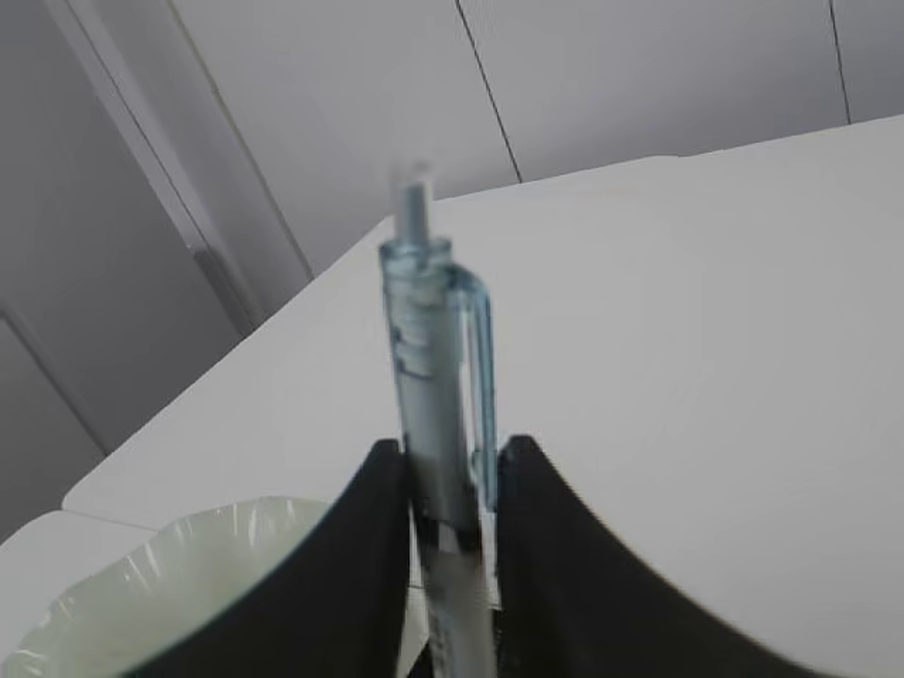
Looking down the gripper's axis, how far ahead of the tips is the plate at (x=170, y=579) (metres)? 0.202 metres
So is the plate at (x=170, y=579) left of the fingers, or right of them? left
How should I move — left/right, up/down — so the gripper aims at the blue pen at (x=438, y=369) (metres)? left by 0.002 metres, up by 0.025 metres
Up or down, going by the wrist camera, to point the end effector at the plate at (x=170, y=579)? down
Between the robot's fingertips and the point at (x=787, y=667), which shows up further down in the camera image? the point at (x=787, y=667)
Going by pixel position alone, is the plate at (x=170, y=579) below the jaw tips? yes
